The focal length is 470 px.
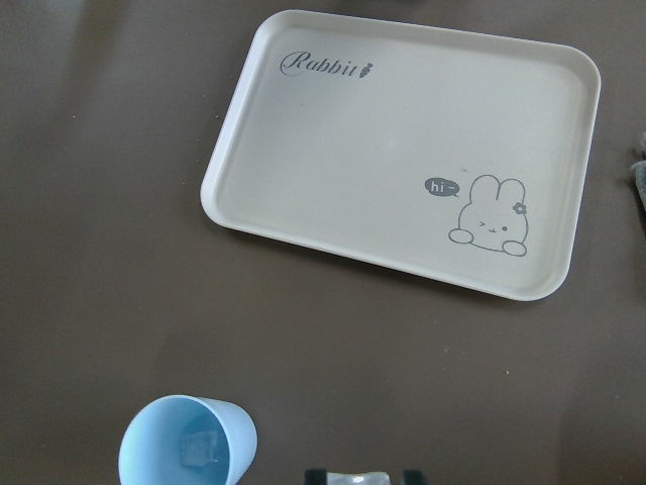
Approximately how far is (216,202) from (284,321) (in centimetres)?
12.4

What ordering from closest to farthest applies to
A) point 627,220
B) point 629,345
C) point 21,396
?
point 629,345 → point 627,220 → point 21,396

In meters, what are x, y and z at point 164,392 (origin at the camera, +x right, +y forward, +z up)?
(-0.132, 0.386, -0.125)

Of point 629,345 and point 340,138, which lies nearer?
point 629,345

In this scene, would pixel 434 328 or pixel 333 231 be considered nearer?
pixel 434 328

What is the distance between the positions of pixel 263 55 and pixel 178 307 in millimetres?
251

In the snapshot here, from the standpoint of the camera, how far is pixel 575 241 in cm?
36.2

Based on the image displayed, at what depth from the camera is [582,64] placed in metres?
0.388

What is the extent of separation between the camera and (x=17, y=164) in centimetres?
47.1

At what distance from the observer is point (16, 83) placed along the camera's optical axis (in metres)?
0.500

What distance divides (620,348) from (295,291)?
24.7 centimetres

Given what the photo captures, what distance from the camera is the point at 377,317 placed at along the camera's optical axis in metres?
0.373

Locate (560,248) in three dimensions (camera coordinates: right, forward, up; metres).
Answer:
(0.180, 0.355, -0.005)

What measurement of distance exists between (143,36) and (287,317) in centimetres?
33.4

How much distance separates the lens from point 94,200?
1.459 feet

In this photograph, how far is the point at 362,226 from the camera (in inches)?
15.46

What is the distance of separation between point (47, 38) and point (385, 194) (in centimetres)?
41.3

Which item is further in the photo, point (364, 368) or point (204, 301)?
point (204, 301)

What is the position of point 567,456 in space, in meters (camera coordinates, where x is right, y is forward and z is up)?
(0.171, 0.326, -0.151)

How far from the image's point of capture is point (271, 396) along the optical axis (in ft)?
1.217

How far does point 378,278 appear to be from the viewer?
381 mm

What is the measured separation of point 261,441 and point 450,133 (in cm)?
29.5

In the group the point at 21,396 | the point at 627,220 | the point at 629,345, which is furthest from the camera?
the point at 21,396
